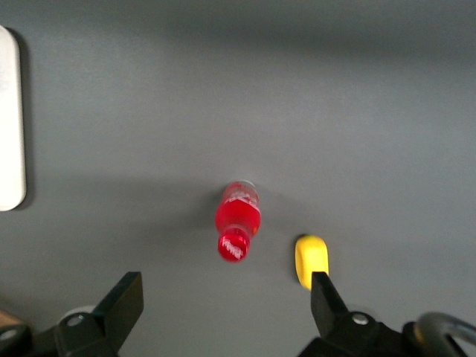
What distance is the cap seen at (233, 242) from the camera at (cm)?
24.8 cm
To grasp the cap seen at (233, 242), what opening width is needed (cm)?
2.7 cm
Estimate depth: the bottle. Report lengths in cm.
28.5 cm
